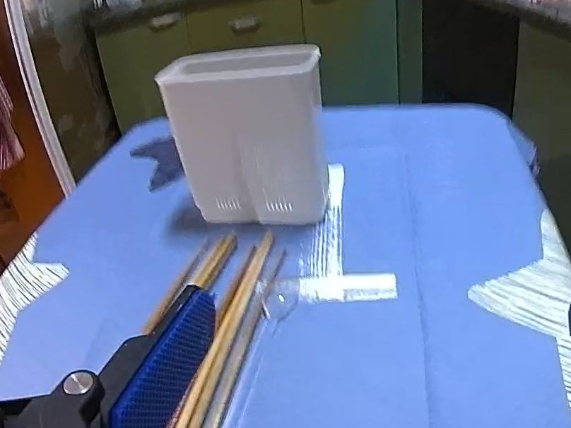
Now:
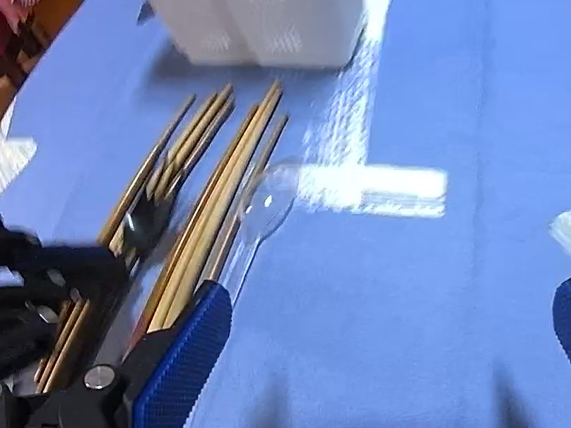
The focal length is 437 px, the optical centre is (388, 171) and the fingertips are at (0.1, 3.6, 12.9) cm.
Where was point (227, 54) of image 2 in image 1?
[236, 214]
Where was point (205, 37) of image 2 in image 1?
[222, 201]
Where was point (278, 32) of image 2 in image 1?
[275, 200]
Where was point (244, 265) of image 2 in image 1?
[268, 334]
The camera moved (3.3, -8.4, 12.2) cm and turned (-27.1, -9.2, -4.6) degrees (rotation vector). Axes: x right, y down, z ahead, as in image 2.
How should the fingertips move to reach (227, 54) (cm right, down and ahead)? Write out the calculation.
Same point in image 1: (236, 214)
Lens distortion: noticeable, but triangulation still works here
With the camera's turn undone = (236, 214) rotated by (27.1, 9.2, 4.6) degrees = (310, -9)
Disparity in x = 310 - 227 = 83 px
Pixels from centre = 310 - 388 = -78 px
Depth = (focal length × move right - pixels from centre × move ahead) / disparity = (437 × 3.3 - (-78) × 12.2) / 83 = (1442.1 - (-951.6)) / 83 = 2393.7 / 83 = 28.8 cm
Right of the camera ≈ -11.4 cm
Down from the camera ≈ -8.4 cm
From the fingertips = (right, down, depth) - fingertips = (-11.4, -8.4, 28.8) - (0.1, 3.6, 12.9) = (-11.5, -12.0, 15.9) cm
Between the fingers? no
